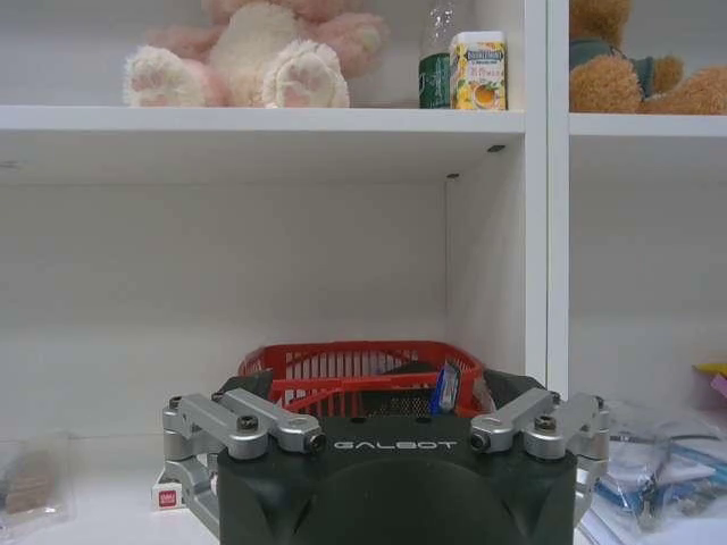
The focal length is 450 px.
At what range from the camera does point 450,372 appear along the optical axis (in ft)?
1.080

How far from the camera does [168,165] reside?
1.486 feet

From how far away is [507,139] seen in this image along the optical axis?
0.381 m

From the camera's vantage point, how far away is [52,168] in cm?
46.3

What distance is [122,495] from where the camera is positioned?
42.7 cm

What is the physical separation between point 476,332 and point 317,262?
0.731 feet

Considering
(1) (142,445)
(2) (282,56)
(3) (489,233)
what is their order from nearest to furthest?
(2) (282,56) < (3) (489,233) < (1) (142,445)

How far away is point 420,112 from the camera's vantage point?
1.163 ft

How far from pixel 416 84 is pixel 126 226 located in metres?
0.418

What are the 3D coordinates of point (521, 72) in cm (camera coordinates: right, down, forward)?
(13.7, -17.1, 36.9)

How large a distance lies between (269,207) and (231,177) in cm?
6.8

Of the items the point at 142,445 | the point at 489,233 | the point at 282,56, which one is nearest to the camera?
the point at 282,56

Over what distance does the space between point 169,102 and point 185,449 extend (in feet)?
1.039

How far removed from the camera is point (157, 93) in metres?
0.370

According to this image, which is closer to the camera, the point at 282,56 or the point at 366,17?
the point at 282,56

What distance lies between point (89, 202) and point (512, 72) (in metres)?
0.514

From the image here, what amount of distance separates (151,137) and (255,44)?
0.159 m

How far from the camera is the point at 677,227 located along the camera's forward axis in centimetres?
63.4

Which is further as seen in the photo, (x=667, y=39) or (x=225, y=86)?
(x=667, y=39)

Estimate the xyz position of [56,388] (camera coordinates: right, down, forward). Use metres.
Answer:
(-0.389, 0.145, 0.568)

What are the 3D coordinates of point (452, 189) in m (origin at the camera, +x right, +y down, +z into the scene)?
(0.122, -0.113, 0.575)

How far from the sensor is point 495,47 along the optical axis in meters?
0.390

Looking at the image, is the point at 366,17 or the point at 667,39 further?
the point at 667,39
